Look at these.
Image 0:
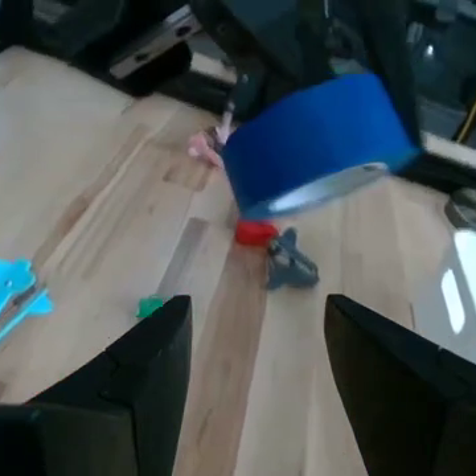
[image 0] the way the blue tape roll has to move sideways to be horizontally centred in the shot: left.
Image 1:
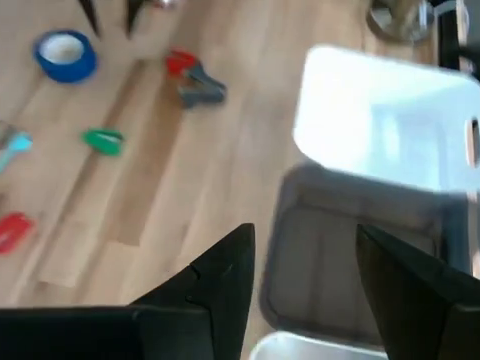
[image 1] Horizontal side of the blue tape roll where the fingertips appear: right
